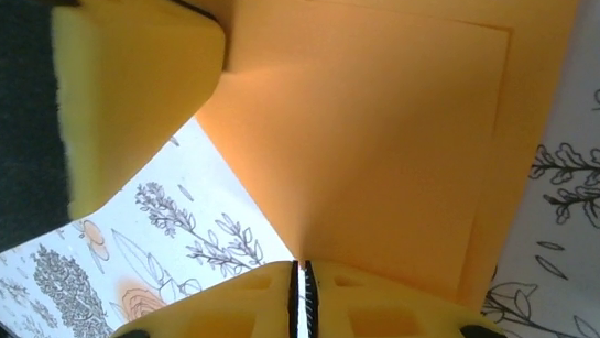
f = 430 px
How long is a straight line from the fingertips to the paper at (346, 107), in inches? 1.6in, roughly.
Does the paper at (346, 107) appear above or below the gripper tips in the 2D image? The paper at (346, 107) appears above the gripper tips in the 2D image.
